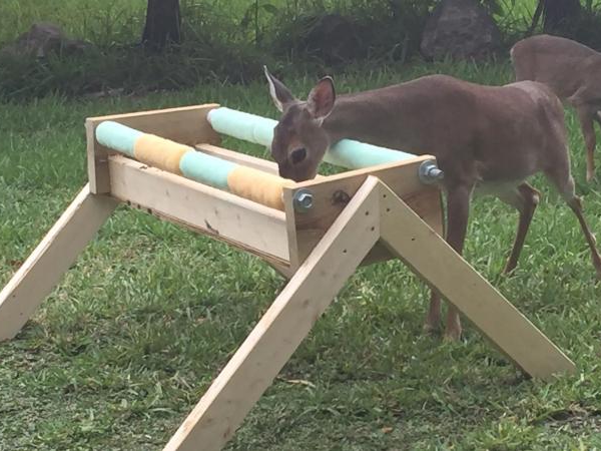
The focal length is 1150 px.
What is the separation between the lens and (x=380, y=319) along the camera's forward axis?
4.48 m

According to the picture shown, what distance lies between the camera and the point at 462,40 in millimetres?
10413

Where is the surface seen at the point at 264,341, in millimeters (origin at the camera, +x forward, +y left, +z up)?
(3235, 100, -325)

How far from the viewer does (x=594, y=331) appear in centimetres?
419

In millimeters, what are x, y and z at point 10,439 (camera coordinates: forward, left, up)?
(3666, 921, -679)

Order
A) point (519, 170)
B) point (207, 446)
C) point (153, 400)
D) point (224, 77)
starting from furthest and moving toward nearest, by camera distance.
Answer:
point (224, 77), point (519, 170), point (153, 400), point (207, 446)

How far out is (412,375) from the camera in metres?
3.94

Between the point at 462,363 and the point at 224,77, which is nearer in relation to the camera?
the point at 462,363

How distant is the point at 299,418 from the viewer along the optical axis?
12.1 feet

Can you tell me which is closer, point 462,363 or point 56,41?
point 462,363

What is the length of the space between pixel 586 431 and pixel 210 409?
114 cm

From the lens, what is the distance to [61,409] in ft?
12.7

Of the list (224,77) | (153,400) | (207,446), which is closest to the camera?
(207,446)

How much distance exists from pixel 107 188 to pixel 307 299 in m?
1.56

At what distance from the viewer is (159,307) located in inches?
187

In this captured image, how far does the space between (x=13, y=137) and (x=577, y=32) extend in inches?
218

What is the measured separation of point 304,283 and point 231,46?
24.1 feet

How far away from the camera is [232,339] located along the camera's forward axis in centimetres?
438

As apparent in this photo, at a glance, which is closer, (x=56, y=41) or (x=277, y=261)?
(x=277, y=261)

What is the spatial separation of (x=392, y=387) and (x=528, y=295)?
984 mm

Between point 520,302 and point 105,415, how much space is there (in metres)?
1.72

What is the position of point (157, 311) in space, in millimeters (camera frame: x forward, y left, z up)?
(4742, 587, -352)

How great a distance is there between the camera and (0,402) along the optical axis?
12.9 feet
